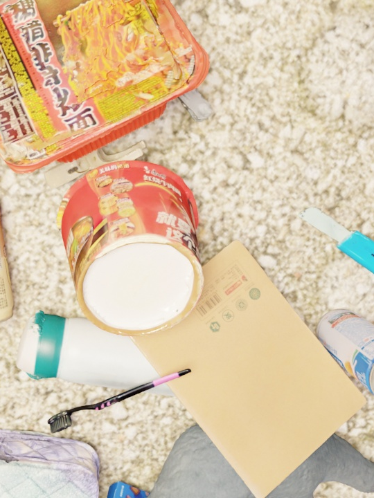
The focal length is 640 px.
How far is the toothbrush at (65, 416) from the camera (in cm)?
62.5
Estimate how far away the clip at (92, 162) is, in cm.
61.7
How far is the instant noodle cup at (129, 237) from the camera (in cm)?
57.3
